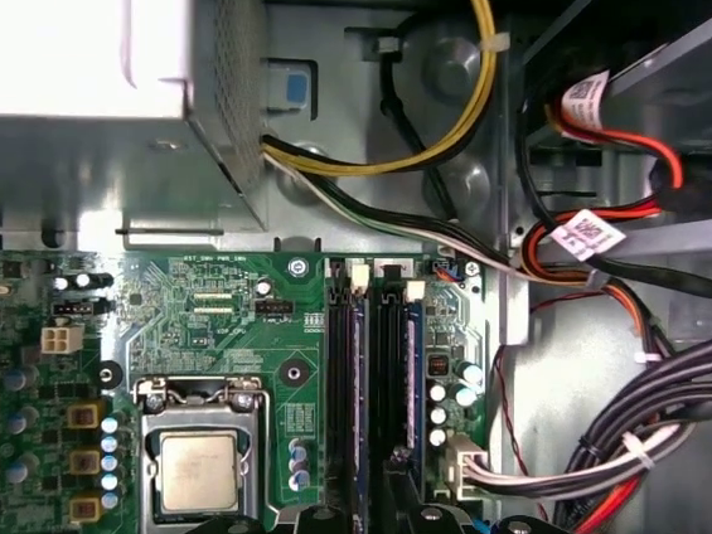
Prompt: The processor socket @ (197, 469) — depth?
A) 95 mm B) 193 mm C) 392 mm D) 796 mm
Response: B

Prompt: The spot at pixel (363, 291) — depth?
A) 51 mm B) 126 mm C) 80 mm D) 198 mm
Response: D

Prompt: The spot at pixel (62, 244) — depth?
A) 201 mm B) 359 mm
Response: A

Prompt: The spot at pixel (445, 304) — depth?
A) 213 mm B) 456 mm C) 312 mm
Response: A

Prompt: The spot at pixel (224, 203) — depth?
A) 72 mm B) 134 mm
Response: B

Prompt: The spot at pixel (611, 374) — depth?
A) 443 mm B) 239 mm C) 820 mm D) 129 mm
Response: B

